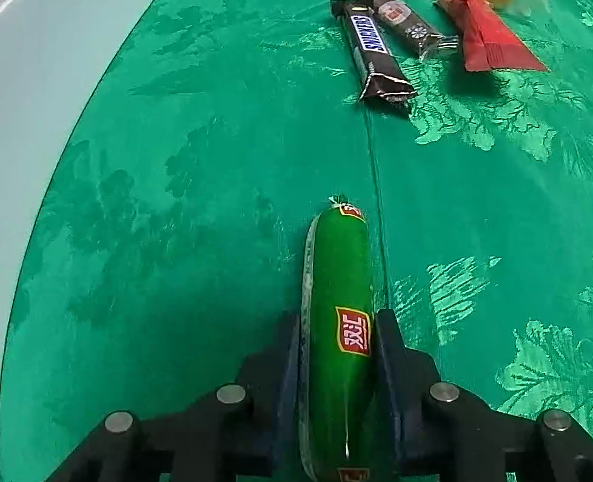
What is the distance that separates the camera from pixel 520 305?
0.122 m

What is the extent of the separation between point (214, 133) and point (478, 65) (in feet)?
0.452

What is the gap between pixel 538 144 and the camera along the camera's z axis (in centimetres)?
15.7

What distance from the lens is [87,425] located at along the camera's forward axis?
0.397 ft

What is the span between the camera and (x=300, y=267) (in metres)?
0.143

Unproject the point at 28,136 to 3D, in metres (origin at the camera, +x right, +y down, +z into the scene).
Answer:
(-0.152, -0.055, 0.164)

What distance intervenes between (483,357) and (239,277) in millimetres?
96

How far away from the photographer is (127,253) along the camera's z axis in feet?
0.514

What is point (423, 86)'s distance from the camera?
0.184 m

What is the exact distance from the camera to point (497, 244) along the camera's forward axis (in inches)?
5.33

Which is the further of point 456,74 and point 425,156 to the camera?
point 456,74

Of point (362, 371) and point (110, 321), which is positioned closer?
point (362, 371)

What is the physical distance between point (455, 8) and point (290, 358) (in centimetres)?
24.3

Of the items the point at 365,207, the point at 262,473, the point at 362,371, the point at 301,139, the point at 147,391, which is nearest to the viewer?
the point at 262,473

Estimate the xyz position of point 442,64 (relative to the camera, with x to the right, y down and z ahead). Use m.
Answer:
(0.086, -0.106, 0.194)

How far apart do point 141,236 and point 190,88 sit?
103 mm

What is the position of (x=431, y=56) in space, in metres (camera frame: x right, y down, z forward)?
(0.081, -0.114, 0.199)

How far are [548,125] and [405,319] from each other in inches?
5.39

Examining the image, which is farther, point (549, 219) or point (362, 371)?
point (549, 219)

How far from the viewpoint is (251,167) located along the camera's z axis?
170 mm

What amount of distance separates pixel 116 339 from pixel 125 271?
0.101ft

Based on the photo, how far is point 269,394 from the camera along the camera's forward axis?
82mm

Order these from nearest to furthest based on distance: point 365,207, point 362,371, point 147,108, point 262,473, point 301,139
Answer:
point 262,473
point 362,371
point 365,207
point 301,139
point 147,108
